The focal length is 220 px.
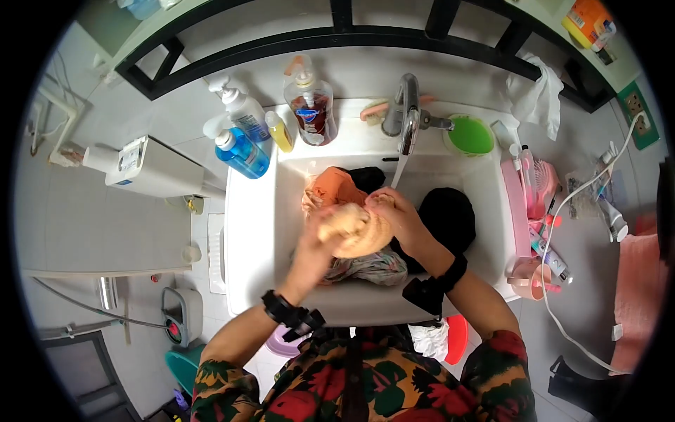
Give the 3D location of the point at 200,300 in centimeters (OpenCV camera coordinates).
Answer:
(-104.4, 65.1, 119.7)

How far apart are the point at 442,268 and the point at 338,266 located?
0.824 feet

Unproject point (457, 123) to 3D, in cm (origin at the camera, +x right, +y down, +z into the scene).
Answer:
(27.5, -21.3, 44.8)

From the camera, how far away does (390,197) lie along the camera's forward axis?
32.0 cm

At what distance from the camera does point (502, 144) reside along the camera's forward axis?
440 mm

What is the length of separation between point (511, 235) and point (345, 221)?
0.42 meters

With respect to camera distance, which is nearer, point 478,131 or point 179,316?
point 478,131

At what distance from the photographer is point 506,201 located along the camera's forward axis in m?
0.43

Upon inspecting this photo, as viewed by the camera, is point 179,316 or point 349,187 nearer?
point 349,187

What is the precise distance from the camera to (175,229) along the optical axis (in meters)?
1.22

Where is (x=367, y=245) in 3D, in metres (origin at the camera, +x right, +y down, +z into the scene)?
(0.033, 0.052, 0.315)

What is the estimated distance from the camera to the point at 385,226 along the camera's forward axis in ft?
1.04

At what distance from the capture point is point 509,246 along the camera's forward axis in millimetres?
415

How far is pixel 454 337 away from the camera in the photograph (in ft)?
2.54

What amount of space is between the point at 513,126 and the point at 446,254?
49.2 centimetres

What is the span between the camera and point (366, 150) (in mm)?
479

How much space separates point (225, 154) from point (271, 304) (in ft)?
0.90

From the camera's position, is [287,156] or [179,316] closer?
[287,156]

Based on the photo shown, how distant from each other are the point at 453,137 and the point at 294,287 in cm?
46.8

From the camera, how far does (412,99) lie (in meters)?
0.26

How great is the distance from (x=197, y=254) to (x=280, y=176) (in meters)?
1.23
